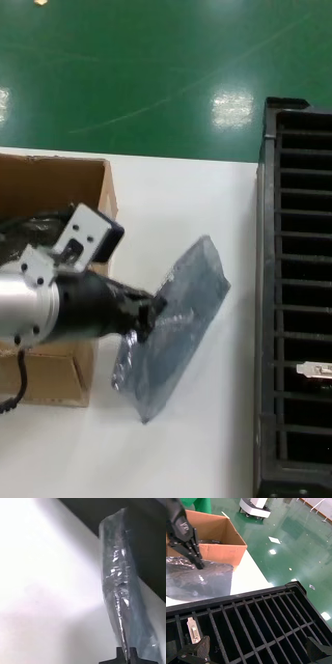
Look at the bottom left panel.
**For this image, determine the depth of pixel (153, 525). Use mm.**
Maybe 316 mm.

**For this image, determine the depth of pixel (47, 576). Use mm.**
Maybe 416 mm.

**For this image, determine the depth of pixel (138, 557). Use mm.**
Maybe 386 mm.

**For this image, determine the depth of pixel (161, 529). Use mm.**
Maybe 309 mm.

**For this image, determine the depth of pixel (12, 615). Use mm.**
Maybe 385 mm.

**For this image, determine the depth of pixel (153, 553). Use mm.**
Maybe 350 mm.

